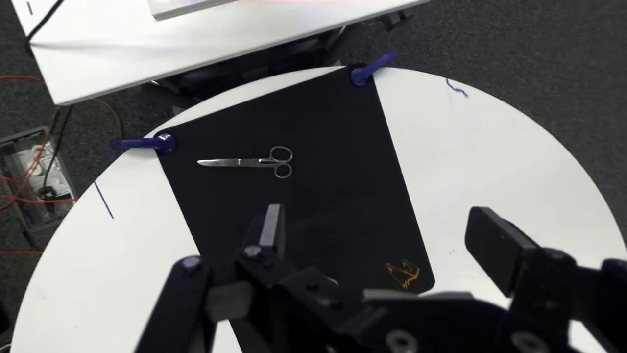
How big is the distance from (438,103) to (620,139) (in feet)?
4.422

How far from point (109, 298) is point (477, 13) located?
1463 millimetres

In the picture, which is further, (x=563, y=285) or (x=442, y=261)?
(x=442, y=261)

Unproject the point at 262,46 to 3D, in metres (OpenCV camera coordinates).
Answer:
(-0.068, -0.190, 0.493)

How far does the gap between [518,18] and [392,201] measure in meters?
1.165

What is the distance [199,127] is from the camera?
53.3 cm

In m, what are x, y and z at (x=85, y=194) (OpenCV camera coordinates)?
(-0.350, 0.030, 0.528)

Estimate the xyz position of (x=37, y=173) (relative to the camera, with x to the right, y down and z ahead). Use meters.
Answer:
(-1.007, -0.008, 1.247)

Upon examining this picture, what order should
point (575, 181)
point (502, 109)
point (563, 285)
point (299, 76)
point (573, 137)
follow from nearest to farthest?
point (563, 285)
point (299, 76)
point (502, 109)
point (575, 181)
point (573, 137)

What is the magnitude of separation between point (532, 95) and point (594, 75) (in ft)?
0.895

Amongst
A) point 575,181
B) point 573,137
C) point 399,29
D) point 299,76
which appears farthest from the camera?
point 573,137

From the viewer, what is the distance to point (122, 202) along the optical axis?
0.537 m

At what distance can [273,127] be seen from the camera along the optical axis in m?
0.546

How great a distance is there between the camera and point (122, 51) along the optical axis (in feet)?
1.551

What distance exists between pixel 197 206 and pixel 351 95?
0.312m

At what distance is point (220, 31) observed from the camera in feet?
1.585

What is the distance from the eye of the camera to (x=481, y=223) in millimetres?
147

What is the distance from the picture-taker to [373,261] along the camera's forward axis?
23.60 inches

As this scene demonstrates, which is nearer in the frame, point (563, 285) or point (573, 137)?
point (563, 285)

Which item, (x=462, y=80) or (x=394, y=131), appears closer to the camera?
(x=394, y=131)

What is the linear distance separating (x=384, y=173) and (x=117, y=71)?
1.445 ft

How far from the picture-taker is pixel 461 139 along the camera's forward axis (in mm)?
590

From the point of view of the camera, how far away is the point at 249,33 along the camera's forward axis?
1.600 ft
